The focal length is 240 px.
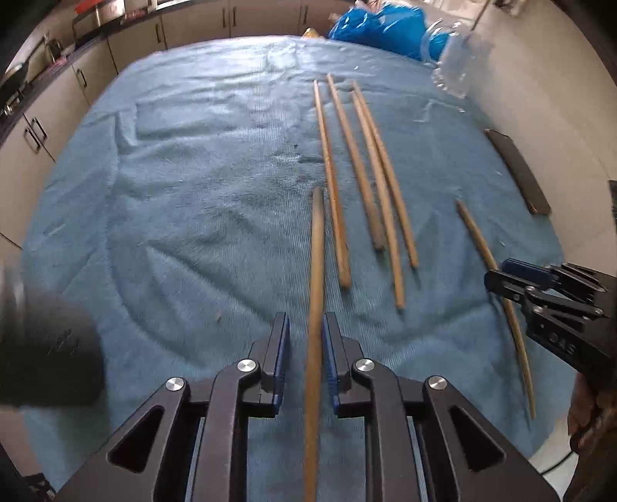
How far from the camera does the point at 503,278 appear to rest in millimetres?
139

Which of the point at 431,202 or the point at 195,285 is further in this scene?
the point at 431,202

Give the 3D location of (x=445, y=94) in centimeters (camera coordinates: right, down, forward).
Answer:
(24.7, -29.0, 29.1)

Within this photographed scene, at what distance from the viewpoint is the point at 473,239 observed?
0.566ft

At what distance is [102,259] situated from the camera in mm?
124

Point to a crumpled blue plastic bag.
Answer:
[381,30]

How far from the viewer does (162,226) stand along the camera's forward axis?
0.140m

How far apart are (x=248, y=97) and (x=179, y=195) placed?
0.141 m

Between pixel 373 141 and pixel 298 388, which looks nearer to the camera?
pixel 298 388

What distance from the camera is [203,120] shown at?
0.604ft

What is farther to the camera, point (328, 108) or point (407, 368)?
point (328, 108)

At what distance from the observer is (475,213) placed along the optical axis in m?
0.185

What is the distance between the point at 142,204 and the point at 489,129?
1.560ft

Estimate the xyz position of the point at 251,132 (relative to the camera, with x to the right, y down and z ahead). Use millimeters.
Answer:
(-48, -110, 183)

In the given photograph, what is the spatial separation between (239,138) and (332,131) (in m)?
0.084

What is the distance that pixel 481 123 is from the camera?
0.907ft

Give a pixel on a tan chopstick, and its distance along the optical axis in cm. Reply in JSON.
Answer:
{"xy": [315, 309], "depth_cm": 13.2}

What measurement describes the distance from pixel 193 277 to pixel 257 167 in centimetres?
9.4

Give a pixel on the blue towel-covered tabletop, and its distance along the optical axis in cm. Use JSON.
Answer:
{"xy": [185, 192], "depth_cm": 15.2}

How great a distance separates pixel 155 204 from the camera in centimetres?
14.5
